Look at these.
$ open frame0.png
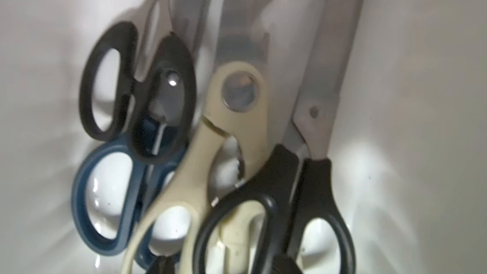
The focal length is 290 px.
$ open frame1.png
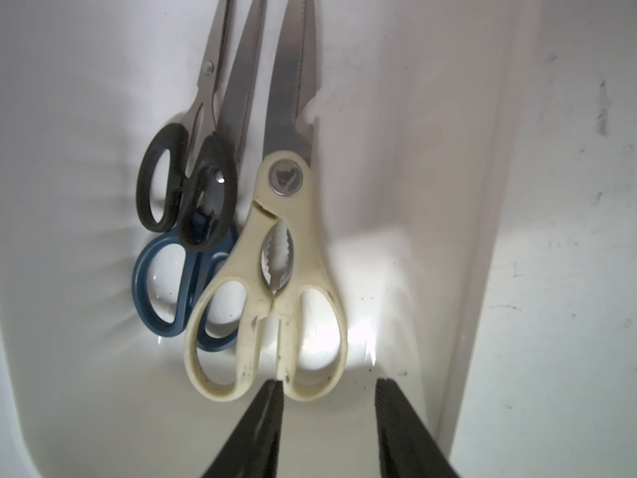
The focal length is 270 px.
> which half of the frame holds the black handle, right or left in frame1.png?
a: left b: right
a: left
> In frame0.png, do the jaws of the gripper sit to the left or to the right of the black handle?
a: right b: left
a: right
